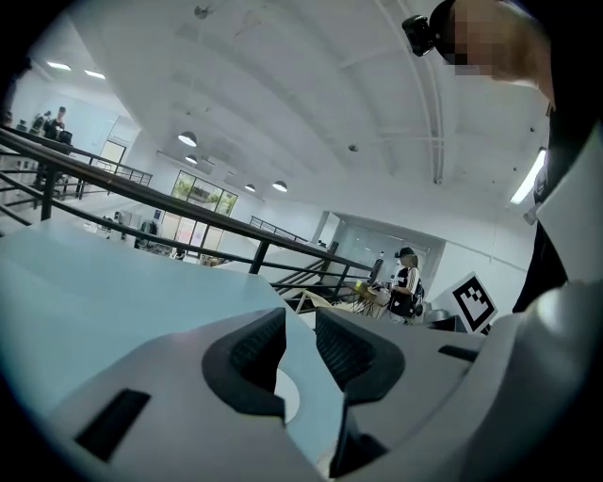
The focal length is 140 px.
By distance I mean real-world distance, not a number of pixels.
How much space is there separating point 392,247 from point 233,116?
6.38 meters

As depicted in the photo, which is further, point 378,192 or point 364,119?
point 378,192

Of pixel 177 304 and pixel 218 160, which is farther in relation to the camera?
pixel 218 160

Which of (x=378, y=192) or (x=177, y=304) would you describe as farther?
(x=378, y=192)

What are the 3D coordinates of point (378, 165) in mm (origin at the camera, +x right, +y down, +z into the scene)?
(2170, -2040, 3439)

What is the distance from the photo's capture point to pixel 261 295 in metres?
0.66

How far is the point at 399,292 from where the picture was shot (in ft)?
5.34

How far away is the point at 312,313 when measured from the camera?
6.591 feet

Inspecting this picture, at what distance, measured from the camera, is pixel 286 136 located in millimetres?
3761

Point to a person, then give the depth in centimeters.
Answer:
(407,284), 153.4 centimeters

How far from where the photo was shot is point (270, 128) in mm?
3531

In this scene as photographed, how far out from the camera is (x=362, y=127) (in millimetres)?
2541

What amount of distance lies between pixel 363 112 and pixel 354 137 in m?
0.81

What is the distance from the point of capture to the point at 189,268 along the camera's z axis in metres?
0.56

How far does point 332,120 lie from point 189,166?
19.345ft

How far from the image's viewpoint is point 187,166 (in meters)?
4.77

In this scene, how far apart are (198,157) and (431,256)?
9.14 metres

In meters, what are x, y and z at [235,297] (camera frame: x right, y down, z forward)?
(-0.277, 0.251, 0.548)
